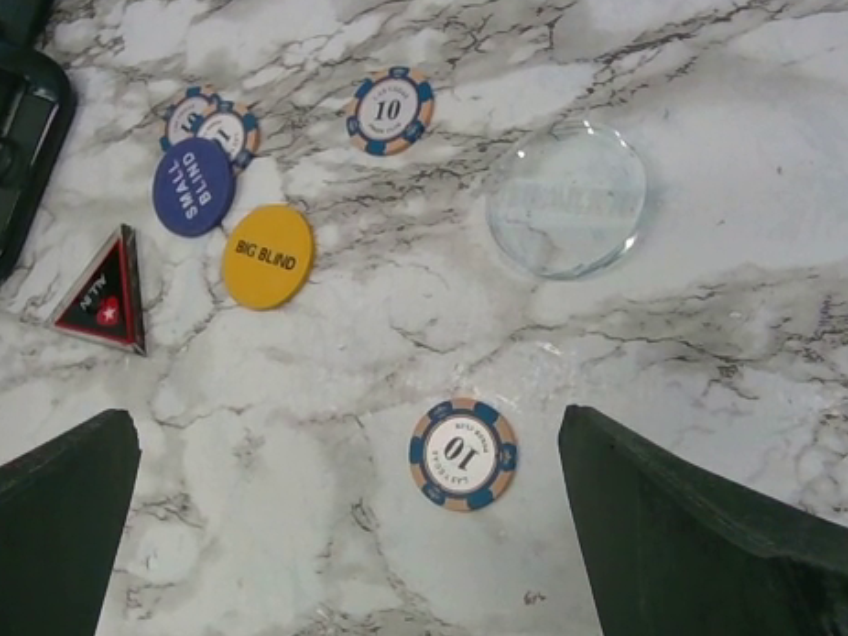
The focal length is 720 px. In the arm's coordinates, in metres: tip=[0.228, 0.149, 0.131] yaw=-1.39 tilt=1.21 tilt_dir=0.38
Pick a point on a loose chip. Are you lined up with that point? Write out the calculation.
Loose chip: at (462, 455)
Where the gripper would land, going straight down: (517, 474)
Offset right in the image ≈ -0.020 m
Offset up in the image ≈ 0.008 m
Image right, in the arm's axes = (cos(yaw), sin(yaw)) = (cos(-1.39), sin(-1.39)) = (0.180, -0.984)
Image up, in the arm's axes = (-sin(yaw), cos(yaw)) = (0.984, 0.180)
Move = offset right × image right + offset up × image up = -0.020 × (0.180, -0.984) + 0.008 × (0.984, 0.180) = (0.004, 0.021) m
New position = tip + move = (0.228, 0.149) + (0.004, 0.021) = (0.232, 0.170) m
Distance to move = √(0.004² + 0.021²) = 0.021 m
Lined up (within 0.02 m)? 0.021 ≥ 0.02, so no
